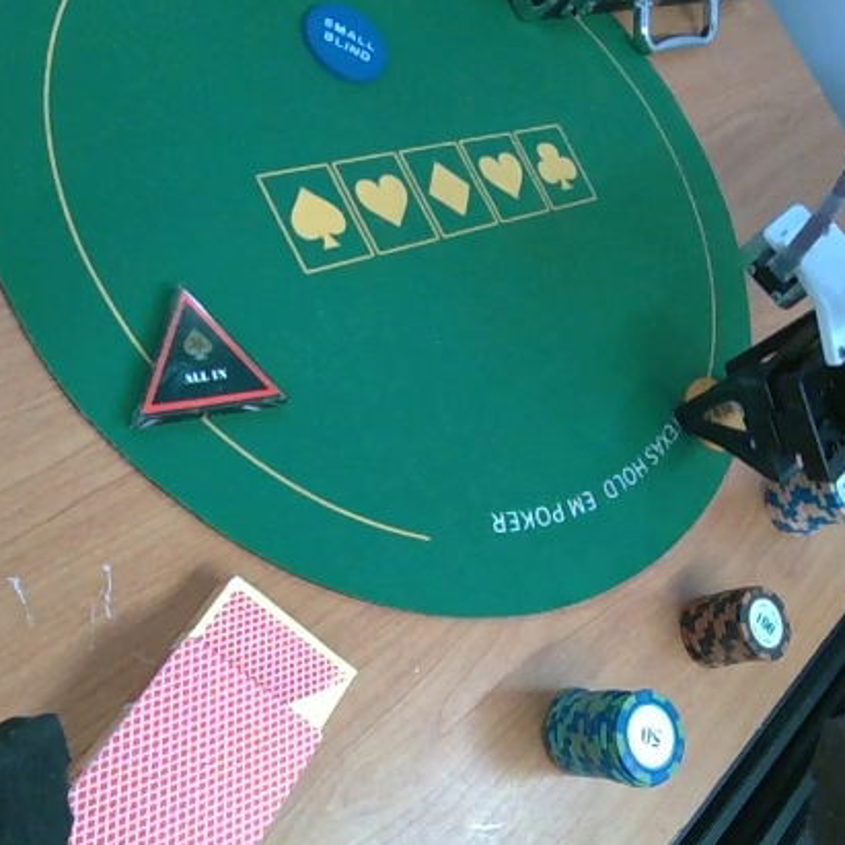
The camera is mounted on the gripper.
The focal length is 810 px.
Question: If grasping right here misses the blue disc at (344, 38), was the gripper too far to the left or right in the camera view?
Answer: Right

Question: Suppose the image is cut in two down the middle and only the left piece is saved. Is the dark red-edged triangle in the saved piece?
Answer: Yes

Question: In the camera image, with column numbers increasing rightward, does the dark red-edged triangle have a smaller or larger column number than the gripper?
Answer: Smaller

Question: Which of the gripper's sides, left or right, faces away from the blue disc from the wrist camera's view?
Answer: Right

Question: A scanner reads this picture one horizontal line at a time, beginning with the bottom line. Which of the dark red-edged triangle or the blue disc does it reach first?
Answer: The dark red-edged triangle

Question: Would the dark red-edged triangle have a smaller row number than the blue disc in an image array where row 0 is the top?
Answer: No

